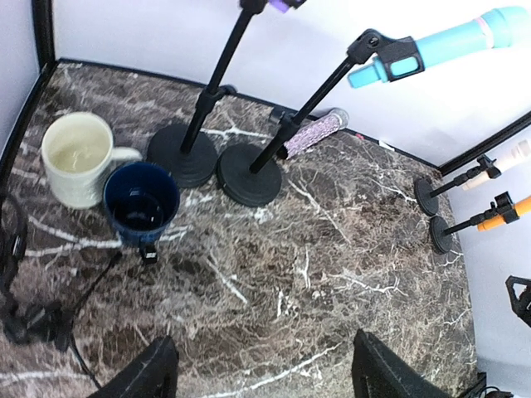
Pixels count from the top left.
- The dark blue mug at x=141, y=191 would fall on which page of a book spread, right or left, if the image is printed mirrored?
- right
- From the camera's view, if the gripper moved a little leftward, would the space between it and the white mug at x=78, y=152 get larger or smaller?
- smaller
